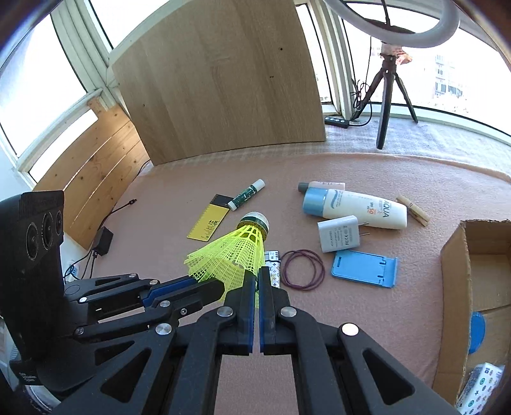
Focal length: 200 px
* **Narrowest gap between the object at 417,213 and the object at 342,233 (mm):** 84 millimetres
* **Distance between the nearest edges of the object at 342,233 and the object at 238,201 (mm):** 140 millimetres
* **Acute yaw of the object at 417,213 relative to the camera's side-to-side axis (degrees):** 58 degrees
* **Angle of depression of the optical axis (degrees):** 44 degrees
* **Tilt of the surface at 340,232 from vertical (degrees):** 44 degrees
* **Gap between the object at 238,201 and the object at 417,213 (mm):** 214 millimetres
